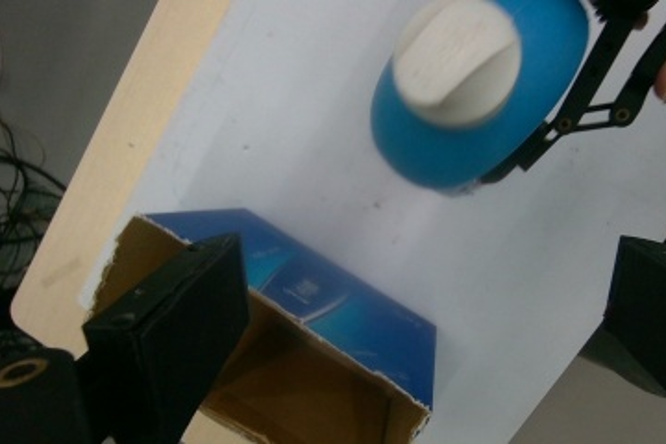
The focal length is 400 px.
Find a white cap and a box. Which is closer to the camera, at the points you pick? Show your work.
White cap: at (457, 58), depth: about 9.4 cm
Box: at (326, 380), depth: about 40.5 cm
Depths: 9.4 < 40.5
Closer: white cap
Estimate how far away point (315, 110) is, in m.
0.42
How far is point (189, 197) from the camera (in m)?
0.45
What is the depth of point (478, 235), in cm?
41.3
